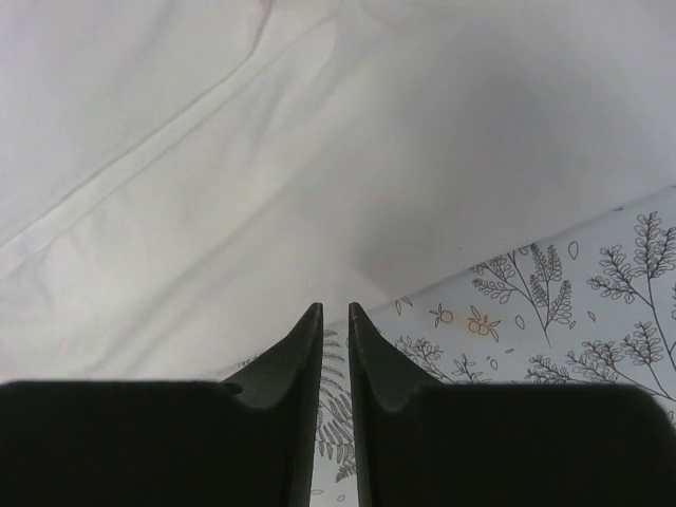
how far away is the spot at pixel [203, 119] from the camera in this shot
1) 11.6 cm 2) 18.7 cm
2
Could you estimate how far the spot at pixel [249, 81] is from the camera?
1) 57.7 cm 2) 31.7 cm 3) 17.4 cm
3
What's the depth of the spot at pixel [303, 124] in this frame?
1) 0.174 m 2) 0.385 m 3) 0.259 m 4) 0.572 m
1
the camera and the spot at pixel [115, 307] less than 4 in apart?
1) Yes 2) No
2
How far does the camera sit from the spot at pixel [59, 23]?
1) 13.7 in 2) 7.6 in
2
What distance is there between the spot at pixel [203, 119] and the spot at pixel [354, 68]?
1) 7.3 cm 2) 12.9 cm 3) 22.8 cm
1
